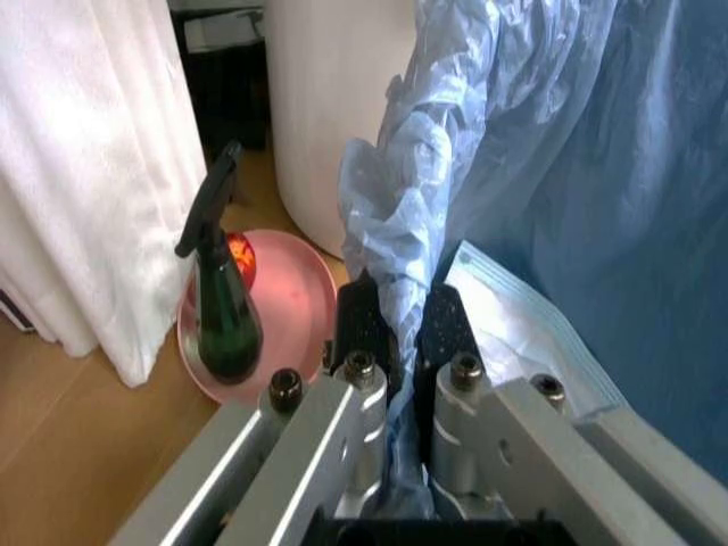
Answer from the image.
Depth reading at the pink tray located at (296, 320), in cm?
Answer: 52.1
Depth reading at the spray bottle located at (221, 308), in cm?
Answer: 39.5
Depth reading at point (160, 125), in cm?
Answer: 37.4
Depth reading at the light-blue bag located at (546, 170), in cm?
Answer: 20.9
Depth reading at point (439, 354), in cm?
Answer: 10.4
